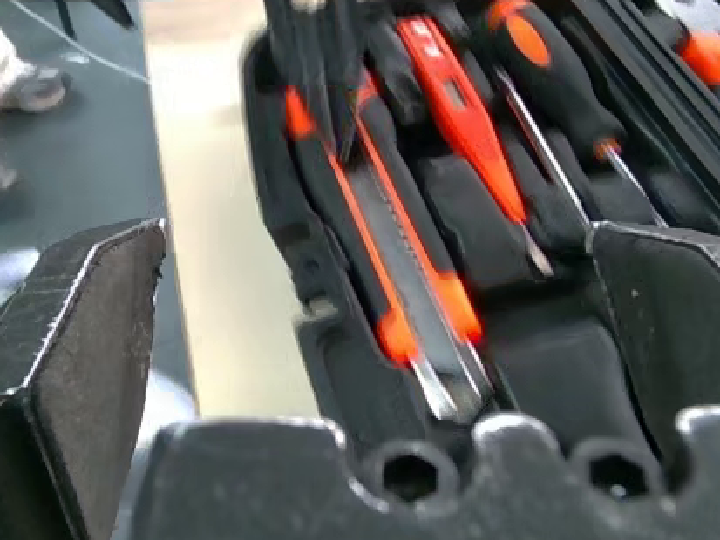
(1) Would you say the surface at (183,112) or the surface at (81,418) is farther from the camera?
Solution: The surface at (183,112) sits farther back.
(2) What's farther from the viewpoint: the surface at (339,333) or the surface at (691,359)?
Solution: The surface at (339,333) is further away.
(3) How far off is the surface at (119,401) from whoever took this picture?
Solution: Its depth is about 81 mm.
(4) In terms of distance to the camera, which is greater: the surface at (248,457) or the surface at (649,135)?
Solution: Probably the surface at (649,135).
(5) Work out how far the surface at (649,135) is from the surface at (81,418).
Solution: approx 224 mm
(6) Give an estimate of the distance between the surface at (339,333) and the surface at (248,457).
Solution: About 151 mm apart.
